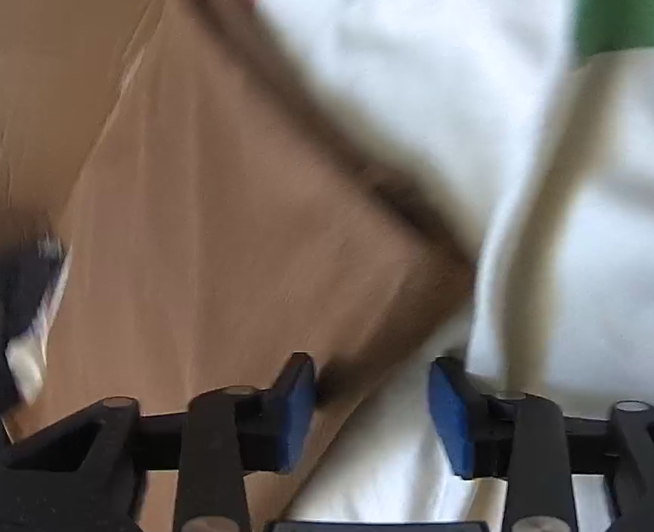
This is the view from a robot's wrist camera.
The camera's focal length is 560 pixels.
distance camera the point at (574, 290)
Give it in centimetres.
About 12.3 centimetres.
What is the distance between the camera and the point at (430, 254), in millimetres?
About 145 millimetres.
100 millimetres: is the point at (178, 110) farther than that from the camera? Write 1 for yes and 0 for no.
1
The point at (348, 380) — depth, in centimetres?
About 15.8 centimetres.
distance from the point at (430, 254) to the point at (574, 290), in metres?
About 0.039 metres.
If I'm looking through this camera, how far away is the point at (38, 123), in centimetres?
About 55.8 centimetres.
